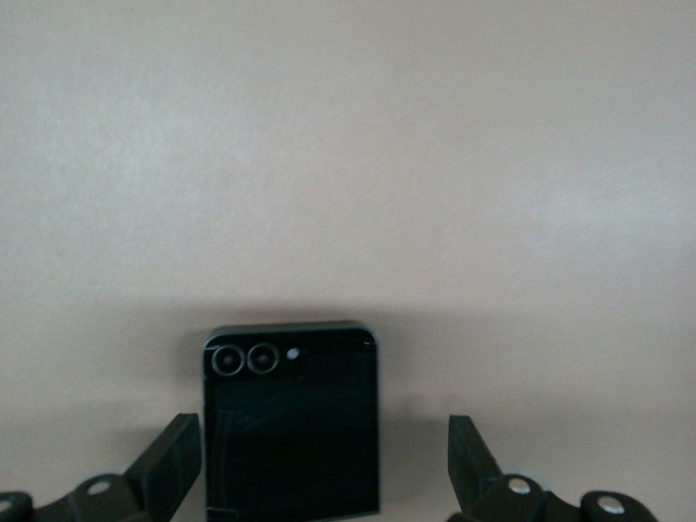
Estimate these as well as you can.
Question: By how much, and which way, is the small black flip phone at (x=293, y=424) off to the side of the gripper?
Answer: 1.0 centimetres left.

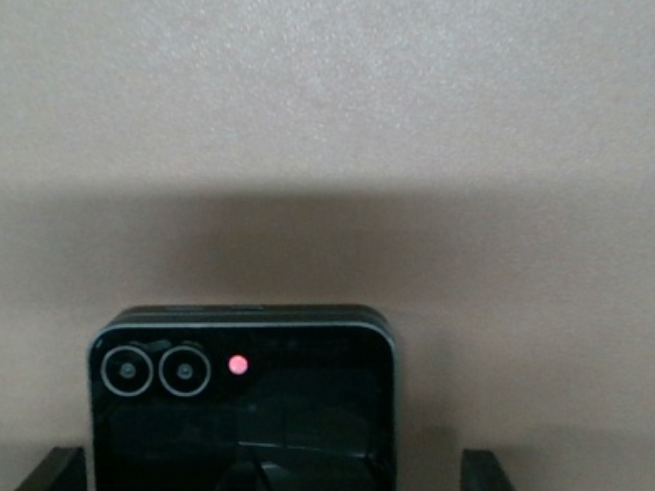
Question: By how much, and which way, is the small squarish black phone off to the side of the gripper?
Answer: 0.5 centimetres left.

